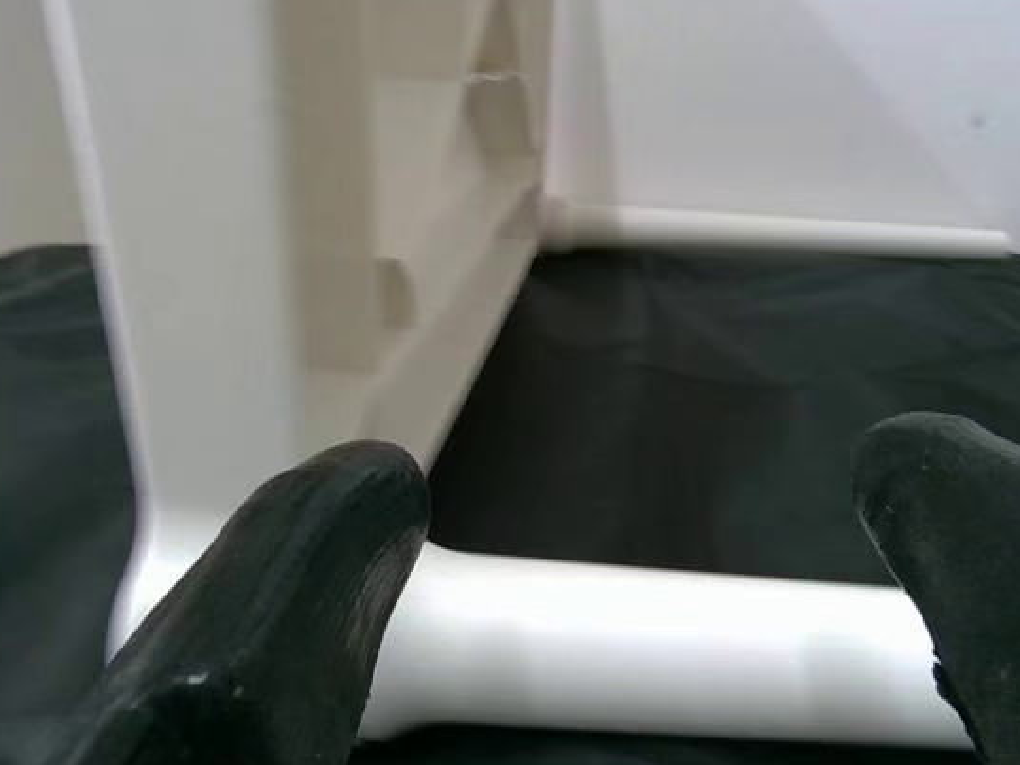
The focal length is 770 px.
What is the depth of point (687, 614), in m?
0.17
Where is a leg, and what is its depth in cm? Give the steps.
Pixel: (672, 644)
Edges: (665, 731), (668, 570)
Size in pixels = √((668 − 665)² + (731 − 570)²) = 161 px
Real size ≈ 3.5 cm
Distance = focal length × real size ÷ size in pixels = 770 × 3.5 ÷ 161 = 16.7 cm
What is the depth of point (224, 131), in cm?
15.0
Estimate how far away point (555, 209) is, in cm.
65.6
